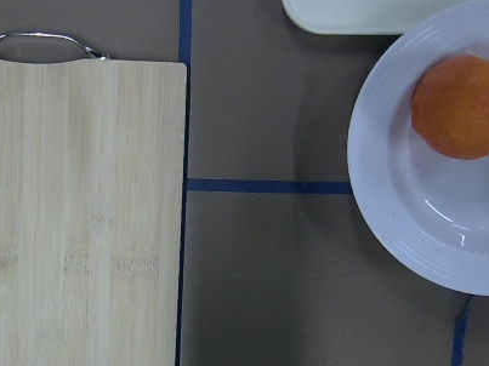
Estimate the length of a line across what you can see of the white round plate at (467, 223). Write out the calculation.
Actual span ≈ 21.1 cm
Opposite edges: (450, 7), (450, 287)
Span in the image = 287 − 7 = 280 px
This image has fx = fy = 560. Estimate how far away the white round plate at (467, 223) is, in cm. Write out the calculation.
Depth = focal length × actual span / span in the image = 560 × 21.1 / 280 = 42.2 cm
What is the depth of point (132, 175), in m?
0.440
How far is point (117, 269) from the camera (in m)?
0.449
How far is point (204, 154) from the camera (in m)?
0.452
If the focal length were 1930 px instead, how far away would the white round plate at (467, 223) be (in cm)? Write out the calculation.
Depth = focal length × actual span / span in the image = 1930 × 21.1 / 280 = 145.4 cm
